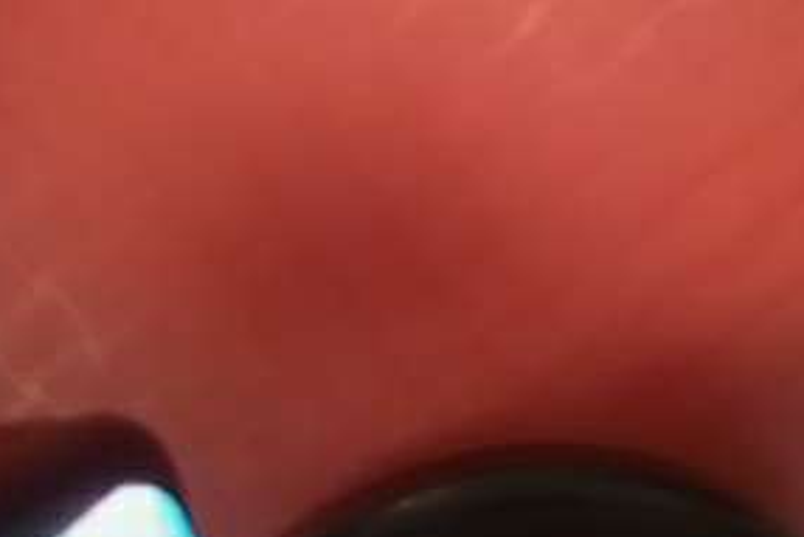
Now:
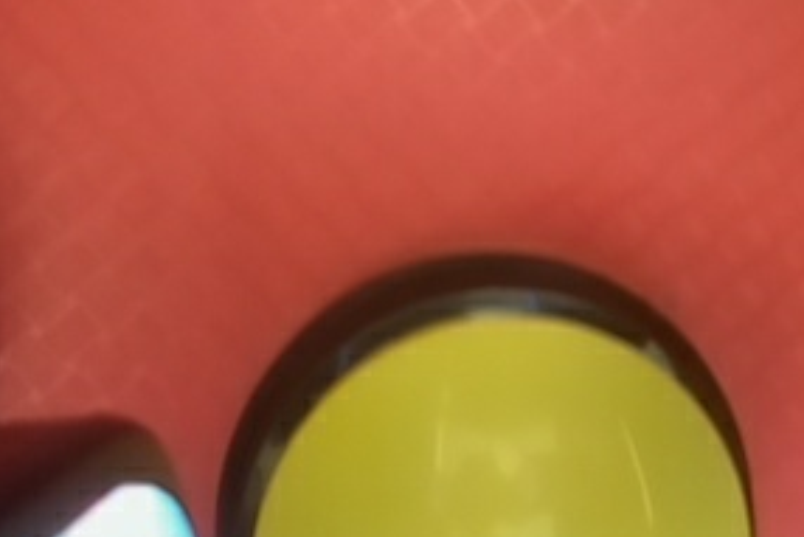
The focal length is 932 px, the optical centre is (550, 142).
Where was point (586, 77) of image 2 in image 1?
[749, 183]
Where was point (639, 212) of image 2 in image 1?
out of view
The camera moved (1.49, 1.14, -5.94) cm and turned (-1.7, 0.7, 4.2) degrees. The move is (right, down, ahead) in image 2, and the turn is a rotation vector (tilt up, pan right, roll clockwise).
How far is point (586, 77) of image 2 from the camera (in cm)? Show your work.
Match in image 1: (749, 183)
Lens distortion: small
Without the rotation = (749, 183) rotated by (1.7, -0.7, -4.2) degrees = (738, 141)
Shift in x = 738 - 586 = 152 px
Pixels from centre = 738 - 550 = 188 px
Depth = (focal length * move right - pixels from centre * move ahead) / shift = (932 * 1.49 - 188 * (-5.94)) / 152 = (1388.68 - (-1116.72)) / 152 = 2505.4 / 152 = 16.5 cm
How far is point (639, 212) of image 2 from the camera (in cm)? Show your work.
Match in image 1: out of view, so can't triangulate
Depth by eye: about 16.7 cm
